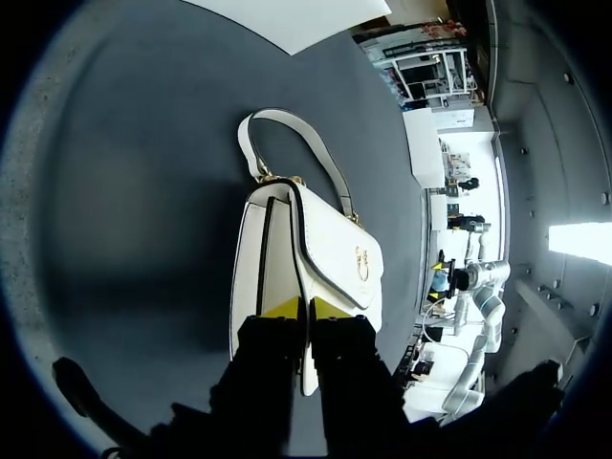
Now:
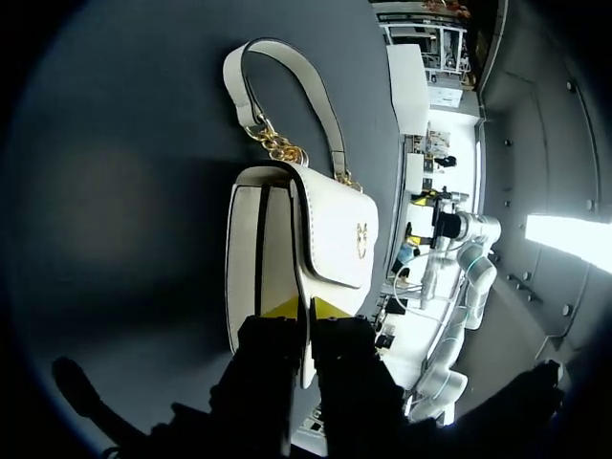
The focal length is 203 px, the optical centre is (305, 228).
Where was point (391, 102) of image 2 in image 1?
[411, 171]
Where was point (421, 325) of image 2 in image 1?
[458, 349]
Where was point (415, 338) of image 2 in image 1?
[453, 362]
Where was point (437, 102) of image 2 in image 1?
[452, 125]
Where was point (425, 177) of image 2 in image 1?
[451, 204]
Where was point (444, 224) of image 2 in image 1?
[457, 280]
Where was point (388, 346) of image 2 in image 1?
[427, 372]
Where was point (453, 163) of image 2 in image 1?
[476, 185]
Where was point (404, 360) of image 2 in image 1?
[443, 384]
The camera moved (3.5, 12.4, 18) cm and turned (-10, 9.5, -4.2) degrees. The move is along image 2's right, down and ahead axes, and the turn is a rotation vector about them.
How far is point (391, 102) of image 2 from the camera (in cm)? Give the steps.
Match in image 1: (411, 171)
Lens distortion: too large to triangulate
Estimated depth ≈ 62.0 cm
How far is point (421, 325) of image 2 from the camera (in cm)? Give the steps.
Match in image 1: (458, 349)
Lens distortion: too large to triangulate
Estimated depth ≈ 392.8 cm
